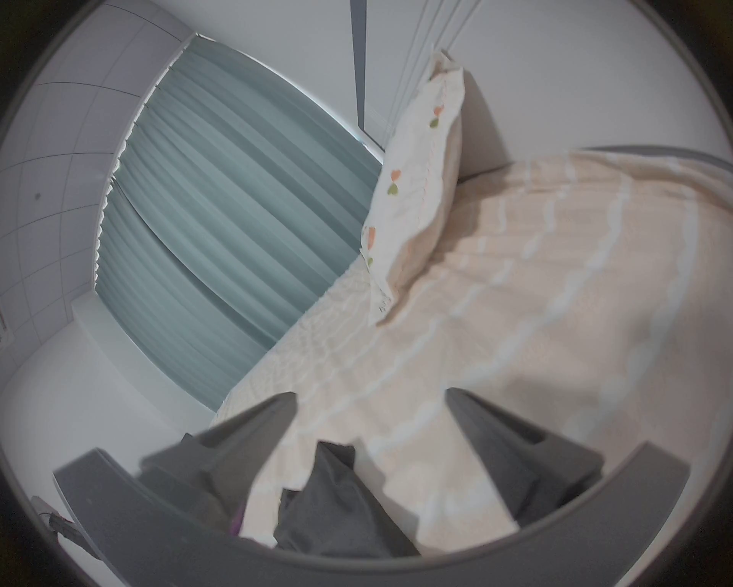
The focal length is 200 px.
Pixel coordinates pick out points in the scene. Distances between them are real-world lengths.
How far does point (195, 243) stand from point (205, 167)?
0.574 metres

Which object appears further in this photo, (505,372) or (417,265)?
(417,265)

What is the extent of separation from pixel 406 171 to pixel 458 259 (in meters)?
0.155

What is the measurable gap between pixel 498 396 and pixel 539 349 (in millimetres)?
43

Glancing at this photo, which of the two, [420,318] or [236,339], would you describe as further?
[236,339]

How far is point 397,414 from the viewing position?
16.2 centimetres

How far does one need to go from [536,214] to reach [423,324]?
0.636ft

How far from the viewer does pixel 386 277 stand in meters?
0.298

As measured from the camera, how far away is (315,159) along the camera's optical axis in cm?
108.7

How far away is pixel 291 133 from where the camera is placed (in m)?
1.003

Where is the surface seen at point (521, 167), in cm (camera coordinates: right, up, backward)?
(25.8, 20.9, -23.9)

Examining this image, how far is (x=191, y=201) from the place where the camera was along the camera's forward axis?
1.092m

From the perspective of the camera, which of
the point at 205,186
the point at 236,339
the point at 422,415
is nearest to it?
the point at 422,415

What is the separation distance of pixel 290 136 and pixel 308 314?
1125 millimetres

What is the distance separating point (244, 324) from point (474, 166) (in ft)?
5.797

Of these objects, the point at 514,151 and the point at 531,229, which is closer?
the point at 531,229

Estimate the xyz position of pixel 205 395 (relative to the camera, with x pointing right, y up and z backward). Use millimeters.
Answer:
(-2023, -1281, -1890)

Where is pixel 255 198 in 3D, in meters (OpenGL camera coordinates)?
(-0.735, 0.636, -1.137)

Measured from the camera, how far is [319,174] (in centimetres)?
112.4

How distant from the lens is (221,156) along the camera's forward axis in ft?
3.286

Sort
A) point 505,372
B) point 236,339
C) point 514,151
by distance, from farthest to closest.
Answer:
1. point 236,339
2. point 514,151
3. point 505,372

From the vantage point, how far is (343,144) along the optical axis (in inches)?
41.88

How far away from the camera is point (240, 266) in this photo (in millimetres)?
1303
